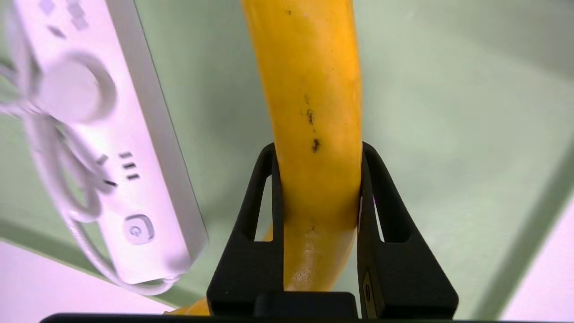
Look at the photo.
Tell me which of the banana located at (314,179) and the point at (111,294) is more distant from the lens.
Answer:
the point at (111,294)
